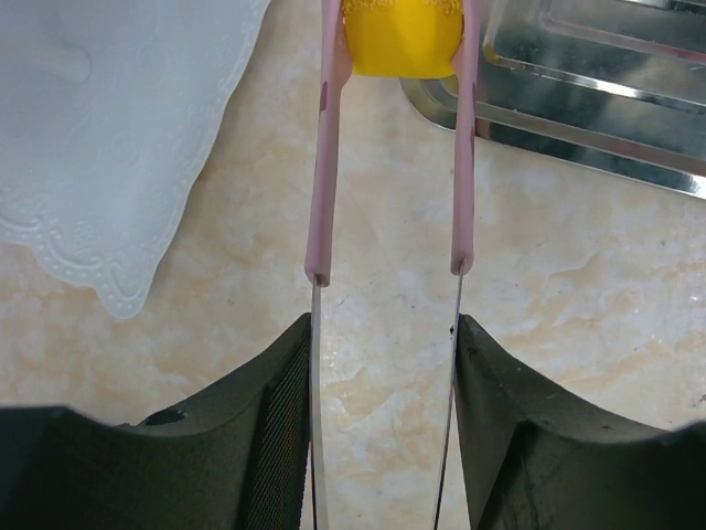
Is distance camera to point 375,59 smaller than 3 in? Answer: no
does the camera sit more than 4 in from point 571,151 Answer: yes
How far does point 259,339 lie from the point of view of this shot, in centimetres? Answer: 31.1
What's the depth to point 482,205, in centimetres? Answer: 26.0
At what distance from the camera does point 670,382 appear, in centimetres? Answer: 24.3
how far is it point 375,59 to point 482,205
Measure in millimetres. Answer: 112
